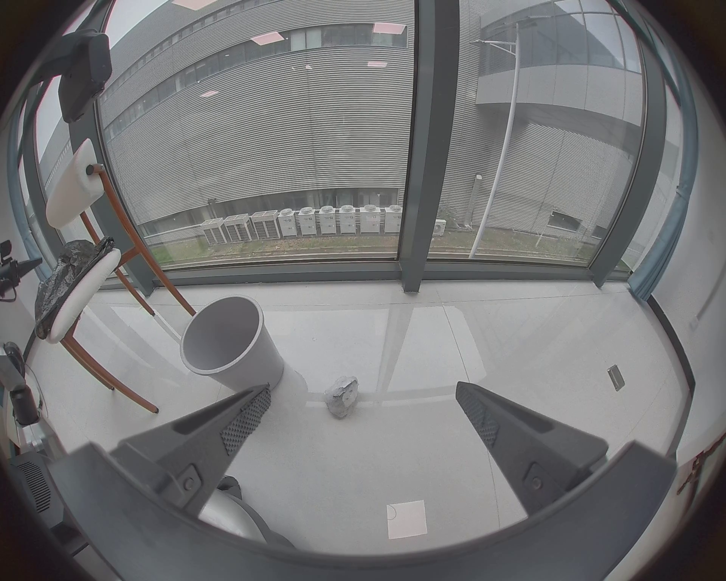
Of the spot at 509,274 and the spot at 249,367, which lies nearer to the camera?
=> spot at 249,367
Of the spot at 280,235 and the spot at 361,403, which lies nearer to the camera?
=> spot at 361,403
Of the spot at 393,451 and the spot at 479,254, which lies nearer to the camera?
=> spot at 393,451
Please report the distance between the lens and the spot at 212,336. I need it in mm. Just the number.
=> 477
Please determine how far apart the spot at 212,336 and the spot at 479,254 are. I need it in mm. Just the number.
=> 1167
